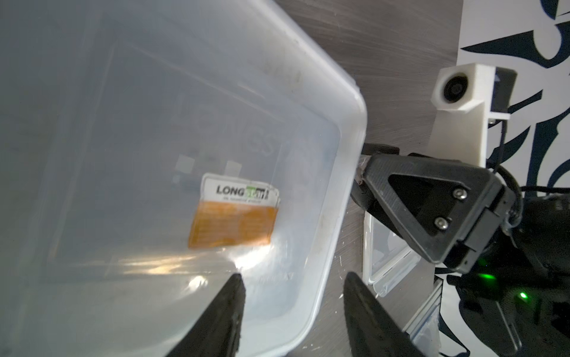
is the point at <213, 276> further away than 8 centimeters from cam Yes
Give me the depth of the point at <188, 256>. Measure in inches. 6.3 inches
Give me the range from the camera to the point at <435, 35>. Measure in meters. 0.368 meters
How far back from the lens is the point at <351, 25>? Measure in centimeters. 23.5 centimeters
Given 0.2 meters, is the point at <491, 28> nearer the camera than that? No
